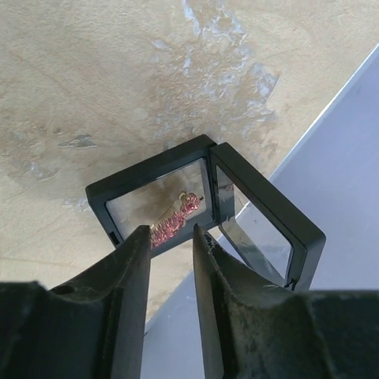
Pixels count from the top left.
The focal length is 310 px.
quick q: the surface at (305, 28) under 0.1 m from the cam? No
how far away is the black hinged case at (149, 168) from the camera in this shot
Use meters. It's roughly 0.152 m from the lens.
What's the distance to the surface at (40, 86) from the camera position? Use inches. Roughly 4.4 in.
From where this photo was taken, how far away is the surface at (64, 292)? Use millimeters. Close to 67 mm.
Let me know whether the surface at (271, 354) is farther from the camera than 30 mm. Yes
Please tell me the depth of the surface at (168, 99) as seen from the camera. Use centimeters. The surface at (168, 99) sits about 14.0 cm away.
